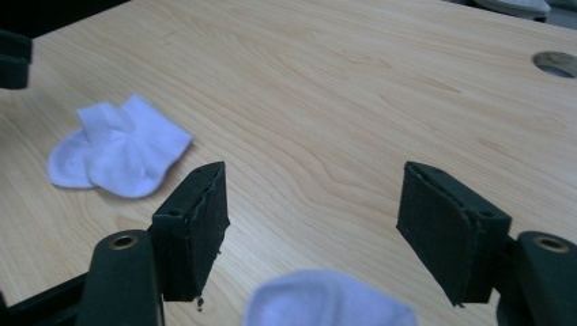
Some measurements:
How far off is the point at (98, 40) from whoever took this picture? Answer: 388 millimetres
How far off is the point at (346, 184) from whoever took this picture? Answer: 219 millimetres
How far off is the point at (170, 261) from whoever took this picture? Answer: 68 millimetres
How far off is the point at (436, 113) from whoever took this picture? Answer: 262 millimetres
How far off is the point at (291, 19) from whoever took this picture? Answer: 393 millimetres
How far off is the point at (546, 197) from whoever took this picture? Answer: 202 millimetres
